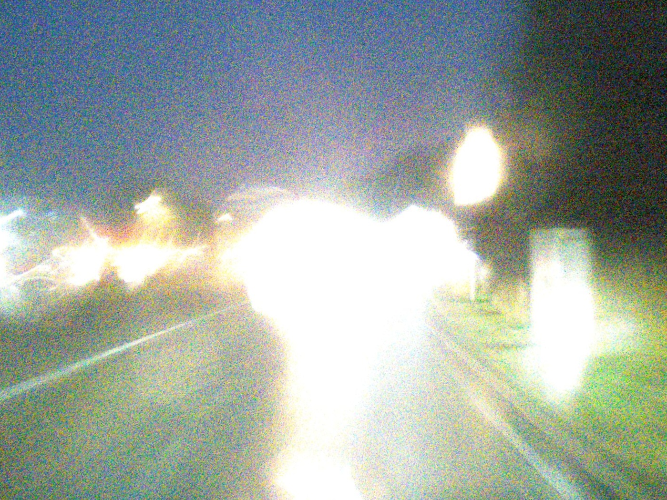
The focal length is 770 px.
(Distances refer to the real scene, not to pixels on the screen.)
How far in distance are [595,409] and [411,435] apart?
1.75 metres

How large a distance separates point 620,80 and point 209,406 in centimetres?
1161

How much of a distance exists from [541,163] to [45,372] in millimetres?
16936

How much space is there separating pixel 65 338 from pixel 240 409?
6013 millimetres

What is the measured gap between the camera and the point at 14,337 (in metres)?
12.3

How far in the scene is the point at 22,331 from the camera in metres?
13.2

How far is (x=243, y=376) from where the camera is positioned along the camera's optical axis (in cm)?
906

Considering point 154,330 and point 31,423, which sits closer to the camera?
point 31,423

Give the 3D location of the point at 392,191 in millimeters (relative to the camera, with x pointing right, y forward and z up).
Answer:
(3239, 42431, 3047)

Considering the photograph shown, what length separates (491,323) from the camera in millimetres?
14215

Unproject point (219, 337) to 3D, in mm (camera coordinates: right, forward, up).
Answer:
(-1912, 12891, -1393)

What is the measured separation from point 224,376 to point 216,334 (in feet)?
14.6

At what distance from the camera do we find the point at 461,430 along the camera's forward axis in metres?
6.64

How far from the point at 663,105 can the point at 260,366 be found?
8856 millimetres

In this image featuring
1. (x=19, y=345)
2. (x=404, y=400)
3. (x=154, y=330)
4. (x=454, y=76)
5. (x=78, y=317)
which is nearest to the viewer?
(x=404, y=400)

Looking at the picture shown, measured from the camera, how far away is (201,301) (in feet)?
70.1

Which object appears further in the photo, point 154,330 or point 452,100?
point 452,100

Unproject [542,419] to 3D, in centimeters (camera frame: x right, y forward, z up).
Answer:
(191, 704, -148)

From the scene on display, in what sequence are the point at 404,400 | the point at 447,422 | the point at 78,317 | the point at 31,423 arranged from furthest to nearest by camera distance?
the point at 78,317, the point at 404,400, the point at 447,422, the point at 31,423

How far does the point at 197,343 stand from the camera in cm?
1206

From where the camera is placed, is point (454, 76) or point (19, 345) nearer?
point (19, 345)

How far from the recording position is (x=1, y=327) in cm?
1355

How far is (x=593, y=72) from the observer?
55.1ft
